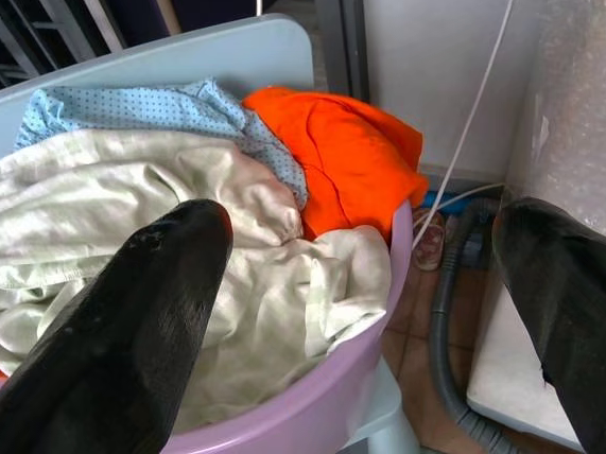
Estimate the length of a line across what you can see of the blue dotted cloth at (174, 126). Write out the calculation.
Physical size ≈ 23.1 cm
Edge pixels: (32, 97), (288, 150)
Size in pixels = √((288 − 32)² + (150 − 97)²) = 261 px
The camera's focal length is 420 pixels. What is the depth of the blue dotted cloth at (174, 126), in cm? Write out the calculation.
Depth = focal length × physical size ÷ size in pixels = 420 × 23.1 ÷ 261 = 37.2 cm
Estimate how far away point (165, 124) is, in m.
0.406
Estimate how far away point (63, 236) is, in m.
0.292
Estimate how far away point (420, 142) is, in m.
0.426
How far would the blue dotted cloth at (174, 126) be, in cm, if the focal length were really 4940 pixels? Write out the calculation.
Depth = focal length × physical size ÷ size in pixels = 4940 × 23.1 ÷ 261 = 437.2 cm
